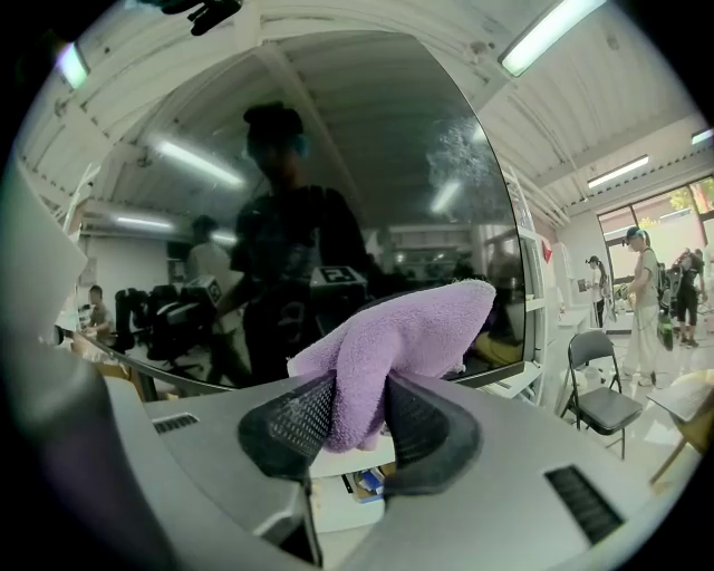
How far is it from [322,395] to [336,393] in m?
0.011

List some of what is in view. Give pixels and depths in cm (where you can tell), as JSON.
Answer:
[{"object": "dark TV screen", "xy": [368, 168]}, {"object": "fuzzy purple cloth", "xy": [407, 329], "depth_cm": 10.2}]

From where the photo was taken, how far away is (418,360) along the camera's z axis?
0.341 feet

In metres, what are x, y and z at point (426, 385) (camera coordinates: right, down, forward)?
(0.035, 0.054, 0.080)

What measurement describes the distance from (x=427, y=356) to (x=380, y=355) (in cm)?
3.3

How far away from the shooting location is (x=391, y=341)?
100 millimetres

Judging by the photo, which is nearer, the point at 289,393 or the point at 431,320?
the point at 289,393

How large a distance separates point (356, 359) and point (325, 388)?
1.02 inches

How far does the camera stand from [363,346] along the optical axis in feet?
0.322

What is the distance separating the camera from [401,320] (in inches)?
4.01

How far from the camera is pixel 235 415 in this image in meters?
0.047

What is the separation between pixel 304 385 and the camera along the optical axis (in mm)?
79

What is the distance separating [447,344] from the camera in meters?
0.102

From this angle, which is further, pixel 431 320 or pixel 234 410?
pixel 431 320

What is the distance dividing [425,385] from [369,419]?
48 millimetres

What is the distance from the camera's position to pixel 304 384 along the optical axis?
0.265ft

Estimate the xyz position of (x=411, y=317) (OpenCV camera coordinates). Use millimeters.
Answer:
(31, 20, 102)
